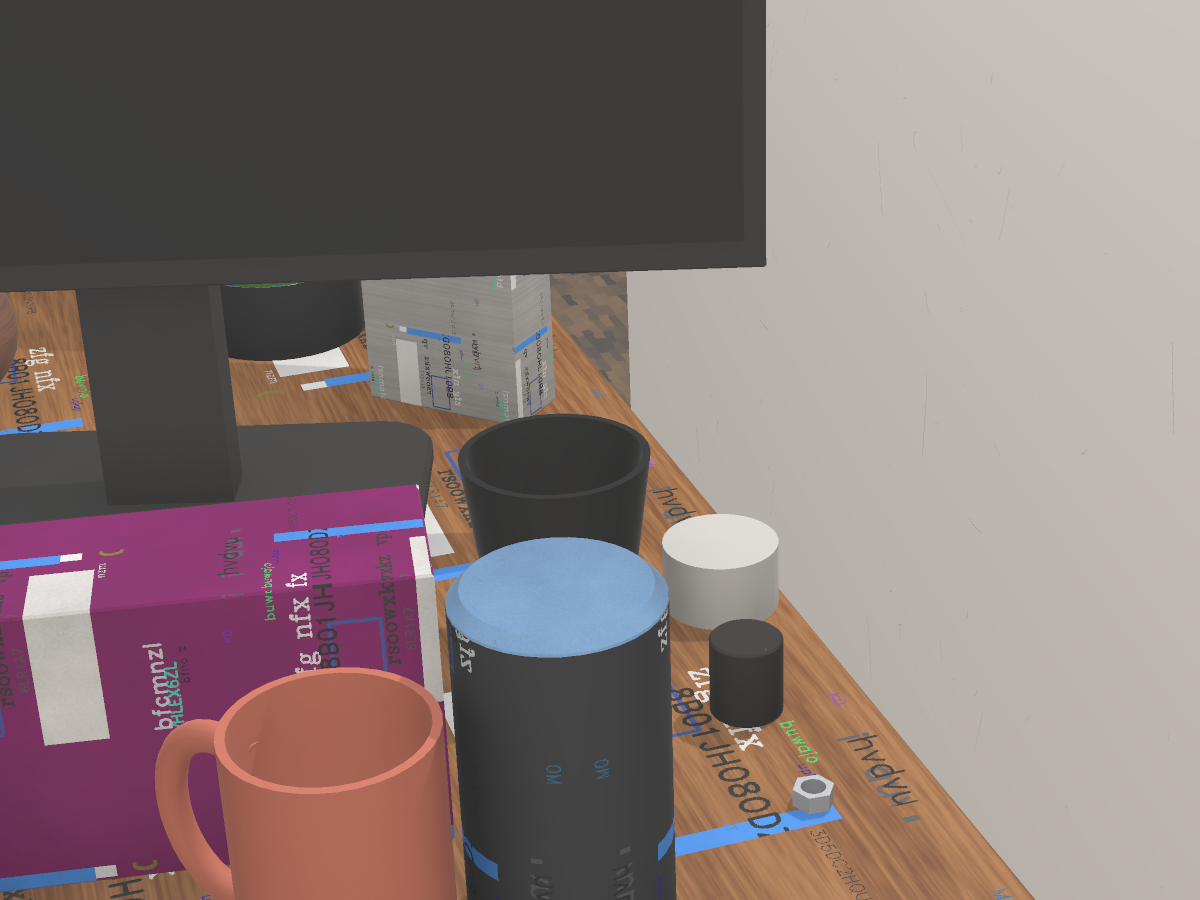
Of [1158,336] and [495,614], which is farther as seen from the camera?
[1158,336]

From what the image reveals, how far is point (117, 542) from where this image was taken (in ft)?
2.335

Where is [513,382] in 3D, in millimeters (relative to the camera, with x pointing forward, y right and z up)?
(1010, -40, 31)

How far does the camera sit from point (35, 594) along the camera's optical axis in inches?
26.86

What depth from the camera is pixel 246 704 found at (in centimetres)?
63.2

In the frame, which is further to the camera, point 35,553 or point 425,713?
point 35,553

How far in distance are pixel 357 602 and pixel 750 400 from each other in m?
0.782

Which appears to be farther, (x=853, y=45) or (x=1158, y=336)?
(x=853, y=45)

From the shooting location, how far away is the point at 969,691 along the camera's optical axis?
118.1cm

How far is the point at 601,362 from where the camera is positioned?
3.345 metres

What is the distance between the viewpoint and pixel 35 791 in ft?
2.286

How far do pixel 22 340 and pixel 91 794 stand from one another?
0.488 meters

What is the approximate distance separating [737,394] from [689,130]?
2.029 feet

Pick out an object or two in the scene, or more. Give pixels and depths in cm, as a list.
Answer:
- can [563,723]: 61.9 cm
- cap [720,570]: 83.4 cm

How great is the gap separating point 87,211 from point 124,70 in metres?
0.061

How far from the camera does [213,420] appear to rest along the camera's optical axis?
922 millimetres

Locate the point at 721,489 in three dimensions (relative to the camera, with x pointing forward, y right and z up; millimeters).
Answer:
(1532, 86, -28)

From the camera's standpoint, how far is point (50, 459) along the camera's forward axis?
983mm
